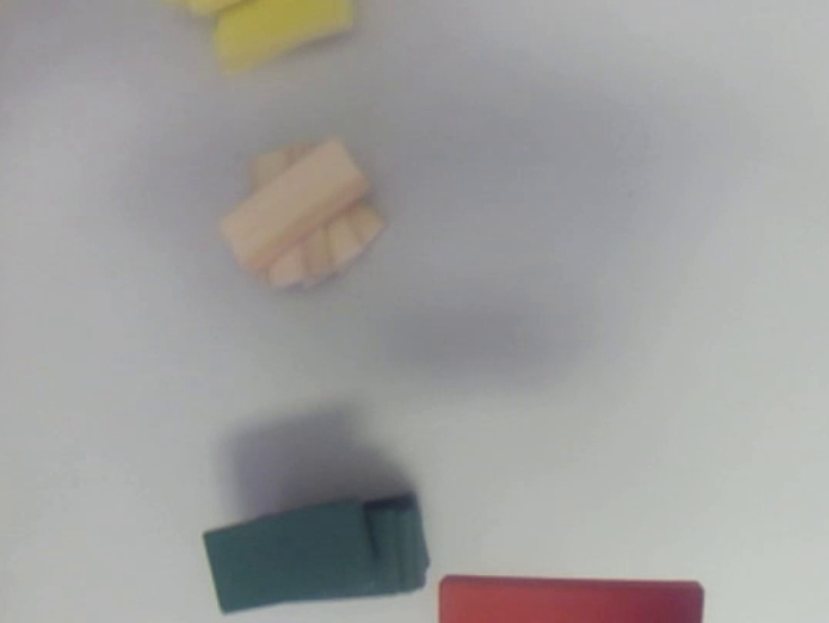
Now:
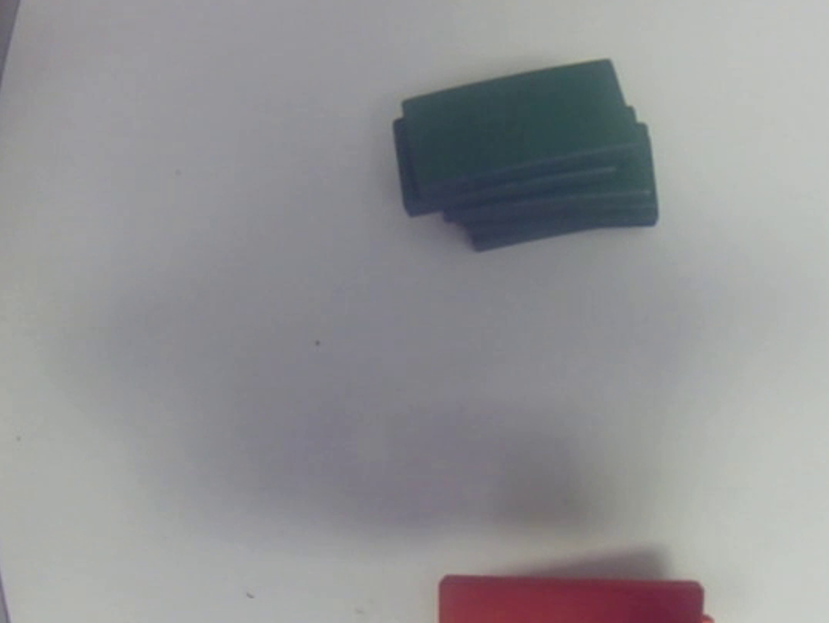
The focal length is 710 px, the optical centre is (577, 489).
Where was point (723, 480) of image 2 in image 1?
out of view
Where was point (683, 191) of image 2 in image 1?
[458, 537]
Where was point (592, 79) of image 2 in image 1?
[339, 519]
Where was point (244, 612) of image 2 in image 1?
out of view
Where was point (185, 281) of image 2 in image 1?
[97, 577]
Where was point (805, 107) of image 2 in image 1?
[584, 436]
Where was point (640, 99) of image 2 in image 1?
[425, 442]
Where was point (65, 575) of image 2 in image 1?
out of view
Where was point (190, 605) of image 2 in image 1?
out of view
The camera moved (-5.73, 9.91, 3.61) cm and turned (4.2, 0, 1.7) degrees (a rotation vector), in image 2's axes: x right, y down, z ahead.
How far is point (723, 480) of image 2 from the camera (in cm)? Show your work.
Match in image 1: out of view, so can't triangulate
Estimated depth ≈ 15.8 cm
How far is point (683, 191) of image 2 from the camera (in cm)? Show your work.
Match in image 1: (458, 537)
Lens distortion: too large to triangulate
Estimated depth ≈ 15.6 cm
